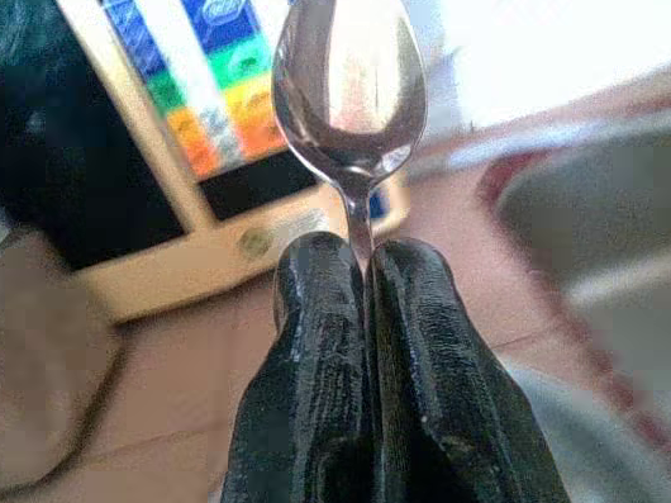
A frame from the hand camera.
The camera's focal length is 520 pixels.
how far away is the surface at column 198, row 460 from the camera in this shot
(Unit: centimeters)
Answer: 26.0 cm
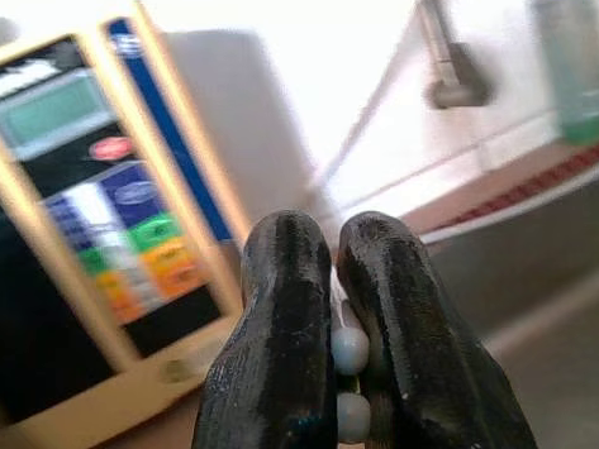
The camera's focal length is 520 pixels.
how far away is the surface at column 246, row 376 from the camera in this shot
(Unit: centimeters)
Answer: 6.1 cm
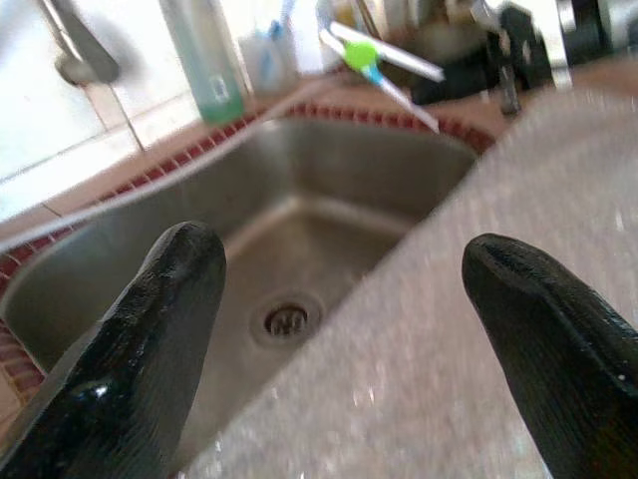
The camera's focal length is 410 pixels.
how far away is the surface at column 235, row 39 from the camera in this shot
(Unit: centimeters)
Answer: 59.6 cm
